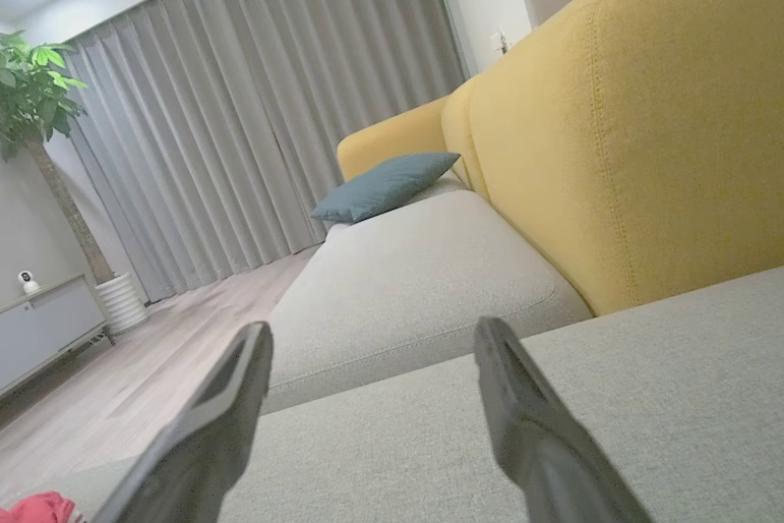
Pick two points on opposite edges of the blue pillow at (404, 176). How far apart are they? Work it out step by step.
Real size ≈ 51.5 cm
Endpoints: (325, 220), (448, 152)
Size in pixels = √((448 − 325)² + (220 − 152)²) = 141 px
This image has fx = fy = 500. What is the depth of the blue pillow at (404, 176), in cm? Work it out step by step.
Depth = focal length × real size ÷ size in pixels = 500 × 51.5 ÷ 141 = 182.6 cm
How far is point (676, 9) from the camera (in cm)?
48.1
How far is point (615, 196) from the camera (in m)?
0.550
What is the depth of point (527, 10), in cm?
166.6
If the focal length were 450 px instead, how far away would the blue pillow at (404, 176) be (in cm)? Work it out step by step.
Depth = focal length × real size ÷ size in pixels = 450 × 51.5 ÷ 141 = 164.4 cm
